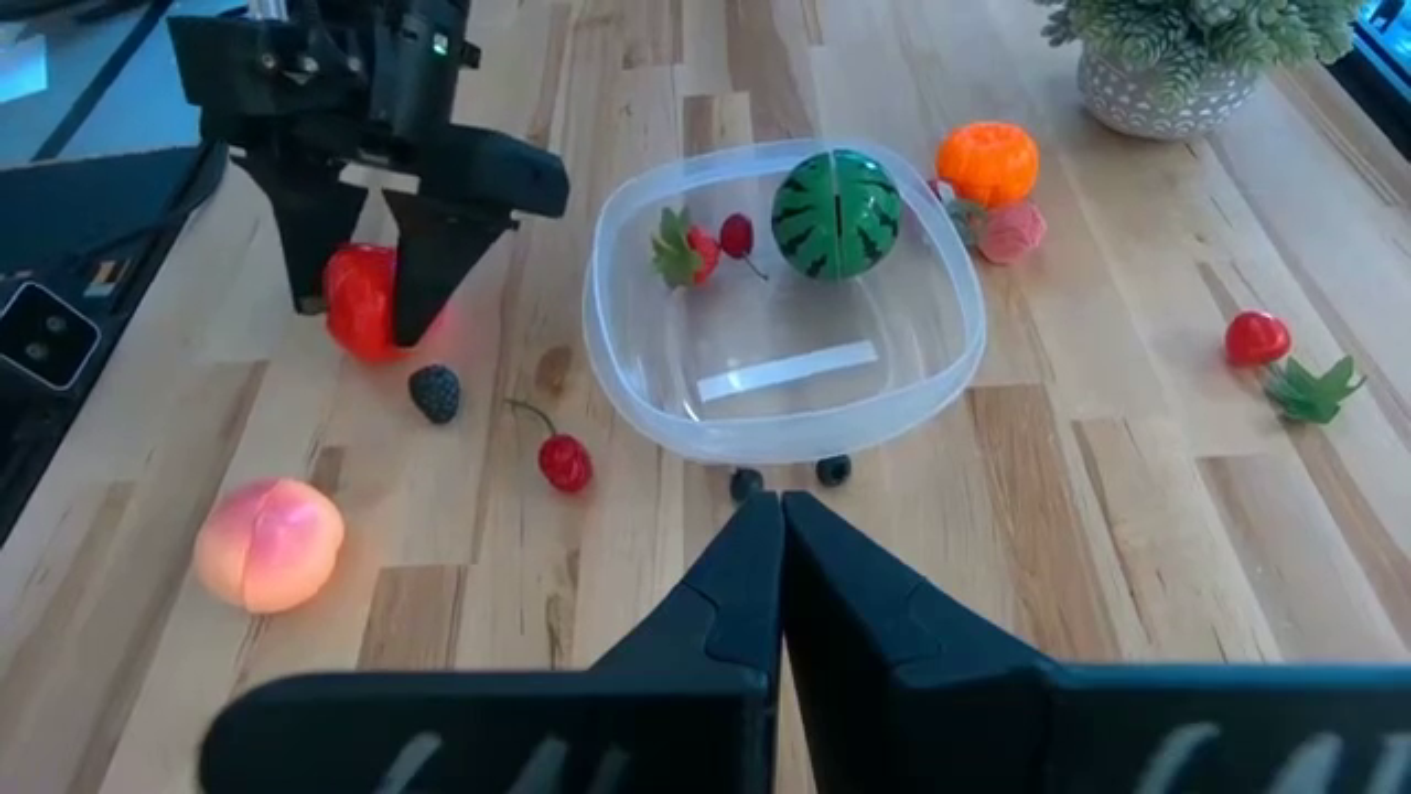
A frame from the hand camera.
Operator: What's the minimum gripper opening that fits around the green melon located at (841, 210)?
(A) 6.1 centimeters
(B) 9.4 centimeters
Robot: (A) 6.1 centimeters
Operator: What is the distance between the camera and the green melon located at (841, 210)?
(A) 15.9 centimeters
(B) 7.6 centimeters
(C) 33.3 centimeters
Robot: (C) 33.3 centimeters
